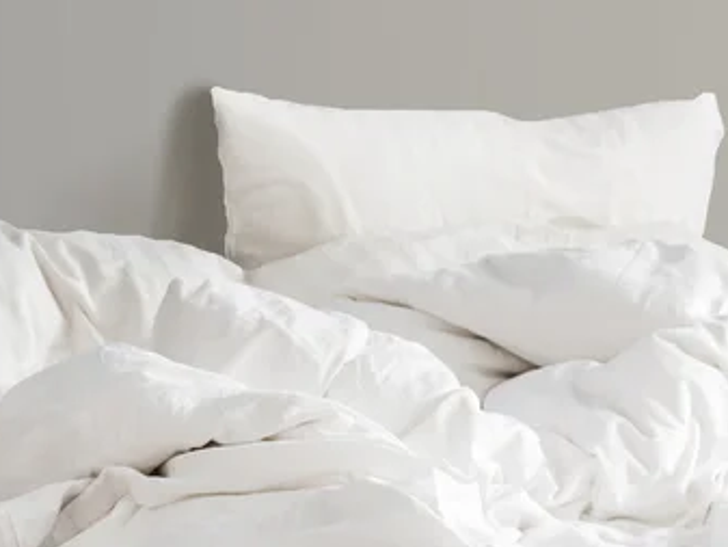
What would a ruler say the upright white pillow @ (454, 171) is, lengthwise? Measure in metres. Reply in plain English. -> I'd put the upright white pillow @ (454, 171) at 0.64 m.
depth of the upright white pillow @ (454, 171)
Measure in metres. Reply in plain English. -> That's 3.13 m.
